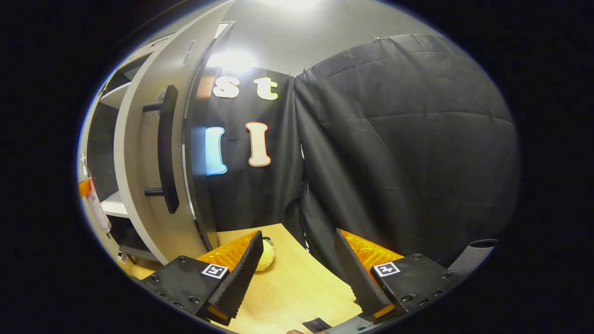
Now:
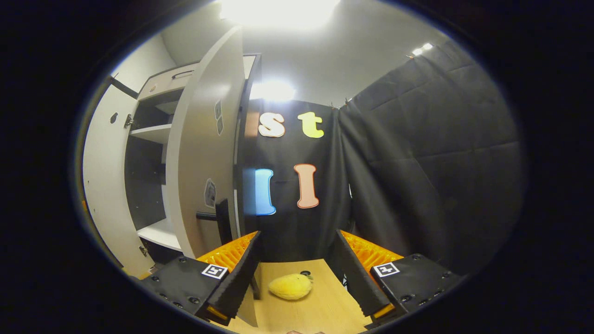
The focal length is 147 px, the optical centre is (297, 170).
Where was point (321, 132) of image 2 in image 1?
[275, 95]
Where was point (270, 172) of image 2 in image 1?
[221, 130]
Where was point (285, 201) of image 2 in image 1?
[236, 158]
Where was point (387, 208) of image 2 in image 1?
[338, 166]
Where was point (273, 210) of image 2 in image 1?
[223, 169]
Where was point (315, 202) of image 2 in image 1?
[267, 160]
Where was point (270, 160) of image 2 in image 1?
[222, 118]
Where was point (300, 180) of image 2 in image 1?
[252, 137]
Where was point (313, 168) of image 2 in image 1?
[264, 126]
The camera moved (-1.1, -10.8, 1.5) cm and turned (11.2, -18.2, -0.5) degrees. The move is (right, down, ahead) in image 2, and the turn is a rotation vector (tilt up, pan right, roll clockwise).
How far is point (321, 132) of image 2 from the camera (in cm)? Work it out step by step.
Match in image 1: (275, 95)
Lens distortion: too large to triangulate
Depth ~ 102.9 cm
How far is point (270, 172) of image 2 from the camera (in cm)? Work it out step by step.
Match in image 1: (221, 130)
Lens distortion: too large to triangulate
Depth ~ 78.7 cm
